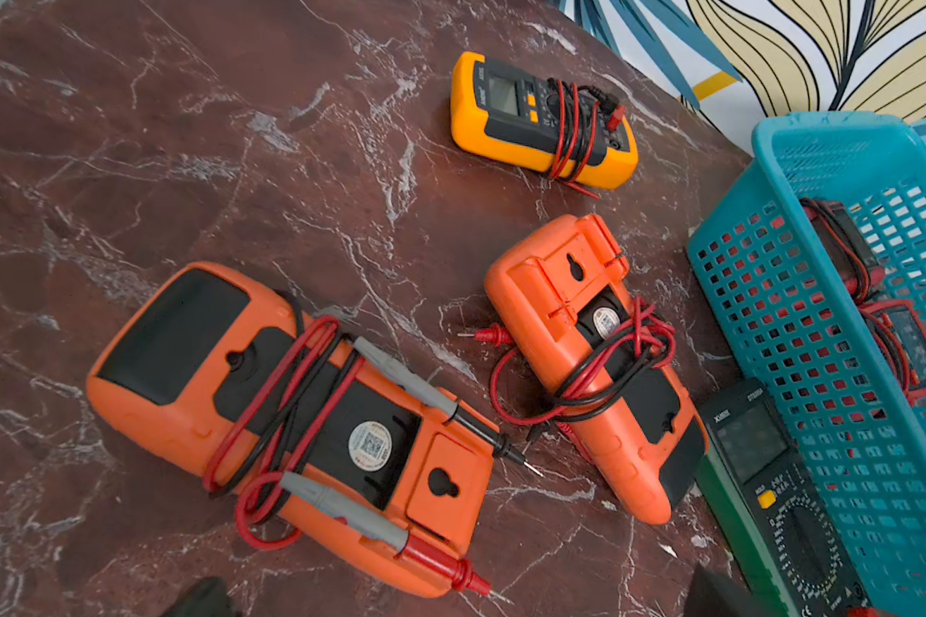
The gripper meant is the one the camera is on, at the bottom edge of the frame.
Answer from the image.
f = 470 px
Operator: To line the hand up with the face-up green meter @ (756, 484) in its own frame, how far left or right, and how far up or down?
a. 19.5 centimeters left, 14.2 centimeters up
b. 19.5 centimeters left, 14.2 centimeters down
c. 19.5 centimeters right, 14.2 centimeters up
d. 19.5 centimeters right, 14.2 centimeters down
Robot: d.
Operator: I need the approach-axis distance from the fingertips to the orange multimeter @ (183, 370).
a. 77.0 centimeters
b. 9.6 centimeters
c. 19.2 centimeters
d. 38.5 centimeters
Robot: b.
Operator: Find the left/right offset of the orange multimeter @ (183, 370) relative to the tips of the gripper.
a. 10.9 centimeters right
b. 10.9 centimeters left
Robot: b.
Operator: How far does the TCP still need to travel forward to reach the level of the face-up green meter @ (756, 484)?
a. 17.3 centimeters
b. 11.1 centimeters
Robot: a.
